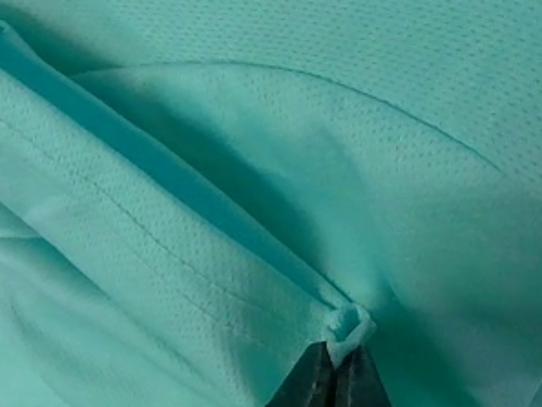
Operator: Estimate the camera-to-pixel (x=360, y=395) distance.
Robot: Roughly 10.9 cm.
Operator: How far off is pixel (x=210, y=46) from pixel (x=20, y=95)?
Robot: Roughly 4.6 cm in a straight line.
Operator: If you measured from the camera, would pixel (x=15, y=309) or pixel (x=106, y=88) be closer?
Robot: Pixel (x=106, y=88) is in front.
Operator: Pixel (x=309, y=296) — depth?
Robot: Depth: 15.0 cm.
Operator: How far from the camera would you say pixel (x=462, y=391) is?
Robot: Depth: 14.6 cm.
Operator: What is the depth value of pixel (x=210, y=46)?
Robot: Close to 14.6 cm.
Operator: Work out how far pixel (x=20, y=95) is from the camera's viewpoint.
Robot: It's about 16.5 cm away.
